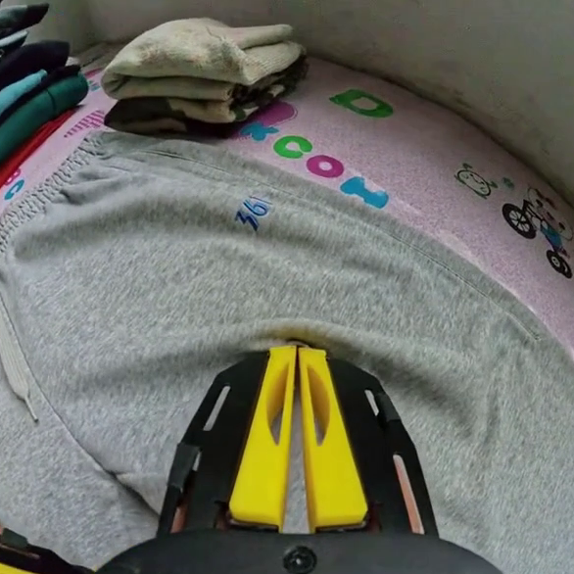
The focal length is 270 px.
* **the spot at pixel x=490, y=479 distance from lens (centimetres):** 14.0
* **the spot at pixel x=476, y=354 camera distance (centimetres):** 19.2
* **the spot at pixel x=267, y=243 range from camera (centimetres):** 23.7
